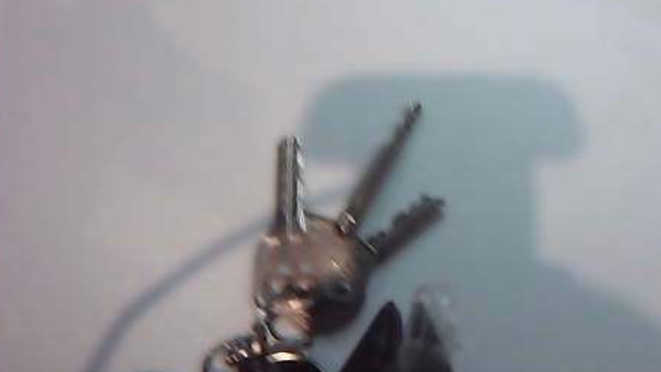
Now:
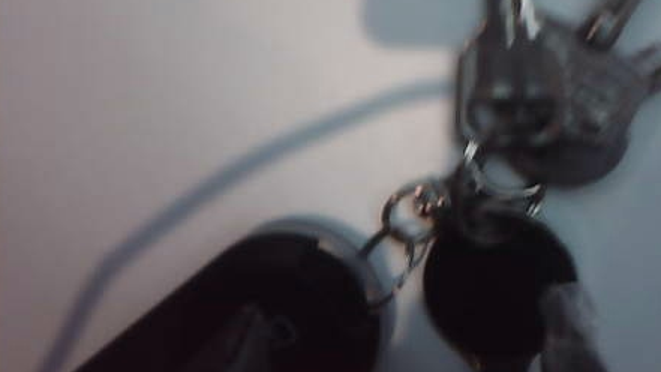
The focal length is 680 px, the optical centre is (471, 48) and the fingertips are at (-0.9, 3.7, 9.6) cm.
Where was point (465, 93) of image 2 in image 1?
[259, 274]
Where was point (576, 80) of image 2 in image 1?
[331, 259]
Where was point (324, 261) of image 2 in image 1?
out of view
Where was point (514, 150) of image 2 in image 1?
[292, 312]
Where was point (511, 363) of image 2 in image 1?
out of view
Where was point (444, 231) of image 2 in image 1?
out of view
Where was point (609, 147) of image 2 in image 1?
[352, 303]
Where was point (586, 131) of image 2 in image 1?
[337, 293]
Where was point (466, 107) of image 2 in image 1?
[260, 284]
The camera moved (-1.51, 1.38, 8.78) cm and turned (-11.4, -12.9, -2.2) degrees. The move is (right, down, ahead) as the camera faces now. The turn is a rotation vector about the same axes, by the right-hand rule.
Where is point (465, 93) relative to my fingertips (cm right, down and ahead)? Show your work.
In image 1: (259, 274)
Lens distortion: small
Without the rotation = (259, 274) rotated by (11.4, 12.9, 2.2) degrees = (419, 120)
Disparity in x = 419 - 465 = -46 px
Pixels from centre = 419 - 471 = -52 px
Depth = (focal length * move right - pixels from centre * move ahead) / disparity = (680 * (-1.51) - (-52) * 8.78) / (-46) = (-1026.8 - (-456.56)) / (-46) = -570.24 / (-46) = 12.4 cm
Right of the camera = (x - centre x) * depth / focal length = (465 - 471) * 12.4 / 680 = -0.1 cm
Down from the camera = (y - centre y) * depth / focal length = (93 - 48) * 12.4 / 680 = 0.8 cm
Offset = (right, down, depth) - fingertips = (-0.1, 0.8, 12.4) - (-0.9, 3.7, 9.6) = (0.8, -2.9, 2.8) cm
Between the fingers? no
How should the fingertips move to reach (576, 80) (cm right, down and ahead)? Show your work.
In image 1: (331, 259)
Lens distortion: small
Without the rotation = (331, 259) rotated by (11.4, 12.9, 2.2) degrees = (484, 112)
Disparity in x = 484 - 576 = -92 px
Pixels from centre = 484 - 471 = 13 px
Depth = (focal length * move right - pixels from centre * move ahead) / disparity = (680 * (-1.51) - 13 * 8.78) / (-92) = (-1026.8 - 114.14) / (-92) = -1140.94 / (-92) = 12.4 cm
Right of the camera = (x - centre x) * depth / focal length = (576 - 471) * 12.4 / 680 = 1.9 cm
Down from the camera = (y - centre y) * depth / focal length = (80 - 48) * 12.4 / 680 = 0.6 cm
Offset = (right, down, depth) - fingertips = (1.9, 0.6, 12.4) - (-0.9, 3.7, 9.6) = (2.8, -3.1, 2.8) cm
Between the fingers? no
